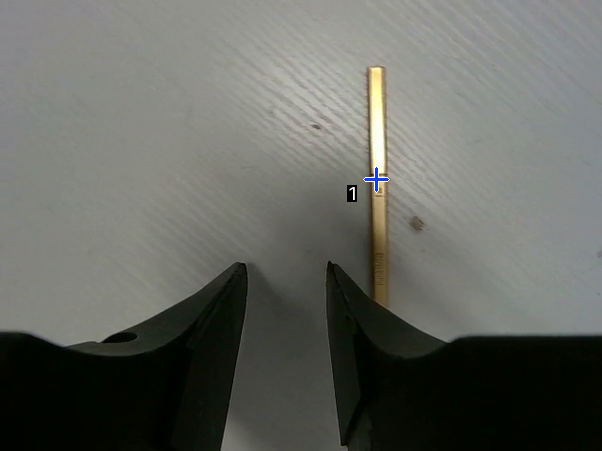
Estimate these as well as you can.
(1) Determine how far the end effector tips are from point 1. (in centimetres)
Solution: 5 centimeters
